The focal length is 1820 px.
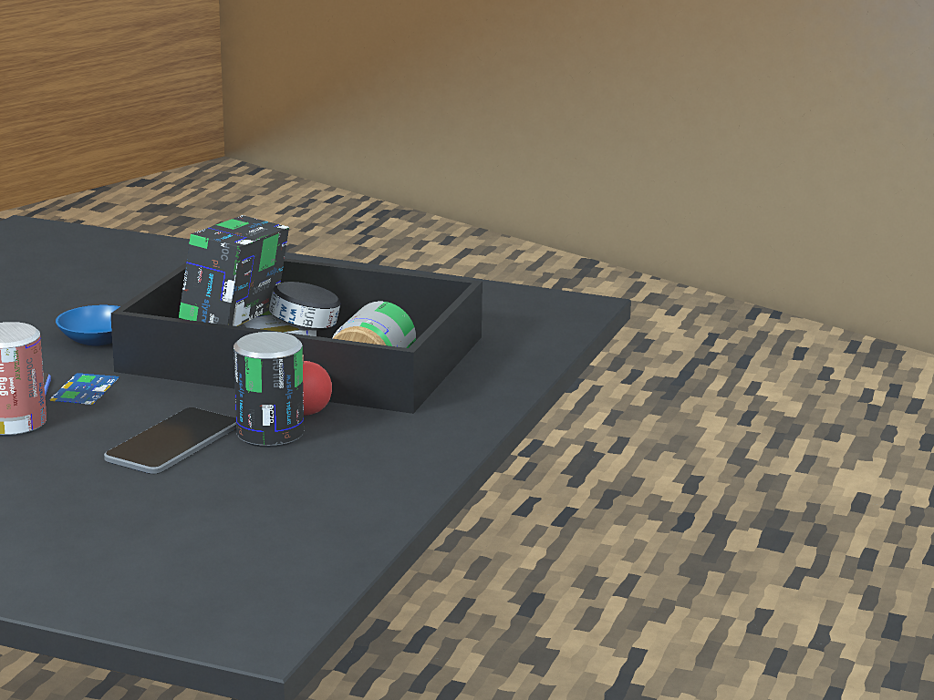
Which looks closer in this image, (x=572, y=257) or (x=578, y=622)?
(x=578, y=622)

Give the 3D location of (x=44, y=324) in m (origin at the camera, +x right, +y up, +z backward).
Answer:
(-0.541, 0.033, -2.334)

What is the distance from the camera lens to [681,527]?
133.45 inches

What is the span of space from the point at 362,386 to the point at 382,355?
0.048 metres

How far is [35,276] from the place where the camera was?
2.506 meters

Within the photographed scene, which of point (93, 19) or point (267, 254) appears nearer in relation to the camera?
point (267, 254)

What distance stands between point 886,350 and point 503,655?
1.672 m

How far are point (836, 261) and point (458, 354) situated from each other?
231.7 cm

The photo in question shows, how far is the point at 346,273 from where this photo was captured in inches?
91.57

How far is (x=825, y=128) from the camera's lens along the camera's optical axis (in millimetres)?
4271

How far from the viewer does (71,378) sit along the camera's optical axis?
7.089 ft

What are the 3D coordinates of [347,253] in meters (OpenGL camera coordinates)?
(-0.321, 0.257, -4.876)

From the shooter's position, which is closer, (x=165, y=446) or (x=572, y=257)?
(x=165, y=446)

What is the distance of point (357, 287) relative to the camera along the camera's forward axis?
2328 millimetres

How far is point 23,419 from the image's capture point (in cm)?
199.9

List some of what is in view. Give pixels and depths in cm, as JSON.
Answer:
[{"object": "box", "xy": [233, 271], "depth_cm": 213.8}, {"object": "can", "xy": [305, 305], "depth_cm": 221.6}]

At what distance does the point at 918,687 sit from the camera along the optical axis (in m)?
2.877

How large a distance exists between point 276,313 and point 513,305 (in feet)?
1.146
